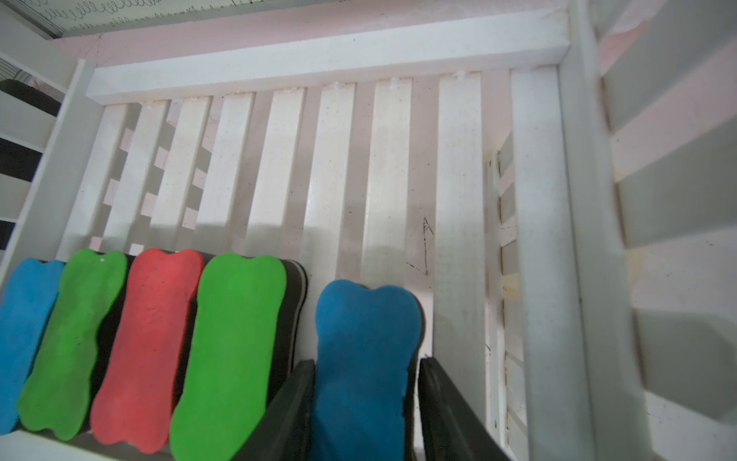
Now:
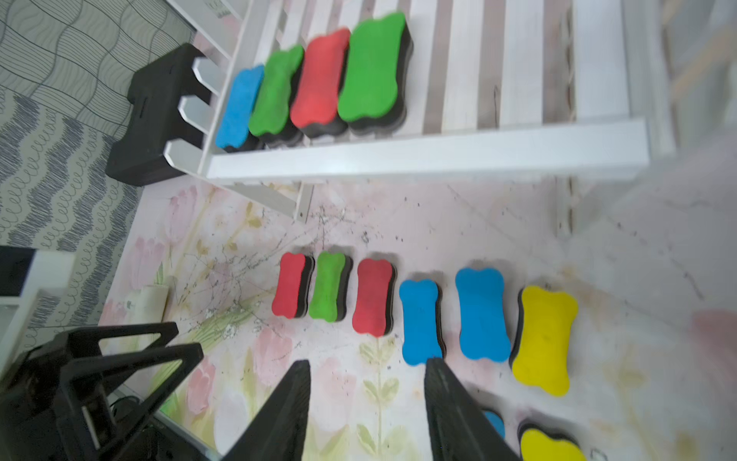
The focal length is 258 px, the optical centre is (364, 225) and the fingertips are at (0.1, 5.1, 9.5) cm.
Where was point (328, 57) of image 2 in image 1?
[164, 308]
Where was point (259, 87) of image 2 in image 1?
[47, 319]
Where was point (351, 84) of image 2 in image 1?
[194, 392]
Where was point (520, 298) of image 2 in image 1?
out of view
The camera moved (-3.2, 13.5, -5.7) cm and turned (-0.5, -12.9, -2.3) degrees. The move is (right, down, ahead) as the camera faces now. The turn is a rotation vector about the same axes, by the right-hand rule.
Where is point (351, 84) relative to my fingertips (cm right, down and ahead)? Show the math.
In image 1: (194, 392)
Lens distortion: small
Corrected for the turn = (194, 392) rotated by (0.5, 12.9, 2.3) degrees = (263, 366)
Disparity in y = 366 − 84 = 282 px
Pixels from centre = 366 − 225 = 141 px
Depth = (focal length × move down − pixels from centre × move ahead) ÷ disparity = (258 × 13.5 − 141 × (-5.7)) ÷ 282 = (3483 − (-803.7)) ÷ 282 = 4286.7 ÷ 282 = 15.2 cm
Right of the camera ≈ -0.7 cm
Down from the camera ≈ -7.7 cm
Offset = (right, down, depth) − fingertips = (-0.7, -7.7, 15.2) − (0.1, 5.1, 9.5) = (-0.8, -12.8, 5.7) cm
If I closed now, would that point be between the fingertips? no
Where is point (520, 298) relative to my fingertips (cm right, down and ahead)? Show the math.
In image 1: out of view, so can't triangulate
Estimated depth ≈ 21.3 cm
Right of the camera ≈ 12.9 cm
Down from the camera ≈ 5.6 cm
Offset = (right, down, depth) − fingertips = (12.9, 5.6, 21.3) − (0.1, 5.1, 9.5) = (12.8, 0.5, 11.8) cm
If I closed now, would that point be between the fingertips? no
